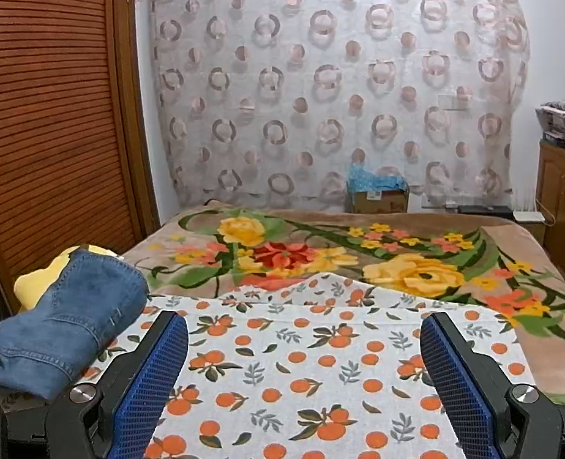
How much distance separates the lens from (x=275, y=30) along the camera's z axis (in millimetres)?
1934

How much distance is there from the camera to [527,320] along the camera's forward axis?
2.520 feet

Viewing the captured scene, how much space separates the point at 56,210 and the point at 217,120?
52.92 inches

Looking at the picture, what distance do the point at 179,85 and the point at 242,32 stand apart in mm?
505

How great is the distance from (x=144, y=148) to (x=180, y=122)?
0.898 ft

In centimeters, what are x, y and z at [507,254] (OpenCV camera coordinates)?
(75.4, 9.2, 112.4)

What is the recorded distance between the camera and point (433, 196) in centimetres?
208.3

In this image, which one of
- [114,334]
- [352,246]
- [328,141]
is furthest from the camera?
[328,141]

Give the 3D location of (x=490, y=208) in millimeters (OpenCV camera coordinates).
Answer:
(1178, -109, 1932)

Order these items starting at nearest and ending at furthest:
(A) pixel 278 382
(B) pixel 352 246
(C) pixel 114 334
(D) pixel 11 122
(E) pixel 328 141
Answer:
(A) pixel 278 382 < (C) pixel 114 334 < (D) pixel 11 122 < (B) pixel 352 246 < (E) pixel 328 141

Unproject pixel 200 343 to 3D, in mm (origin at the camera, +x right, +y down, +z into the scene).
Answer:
(-103, 142, 451)

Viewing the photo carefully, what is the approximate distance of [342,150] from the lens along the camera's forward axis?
83.92 inches

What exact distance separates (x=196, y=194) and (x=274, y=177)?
0.539 metres

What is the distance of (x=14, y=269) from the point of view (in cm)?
86.4

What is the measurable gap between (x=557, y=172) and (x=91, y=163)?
219.8cm

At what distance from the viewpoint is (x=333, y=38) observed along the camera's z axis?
1.895 meters

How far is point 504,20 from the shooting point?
1.612 metres

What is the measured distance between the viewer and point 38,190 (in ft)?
3.131

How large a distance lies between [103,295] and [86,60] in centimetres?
100.1

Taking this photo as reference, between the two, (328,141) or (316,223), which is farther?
(328,141)

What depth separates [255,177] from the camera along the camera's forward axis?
7.506ft

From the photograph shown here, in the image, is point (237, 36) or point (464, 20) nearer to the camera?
point (464, 20)

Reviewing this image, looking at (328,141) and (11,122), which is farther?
(328,141)
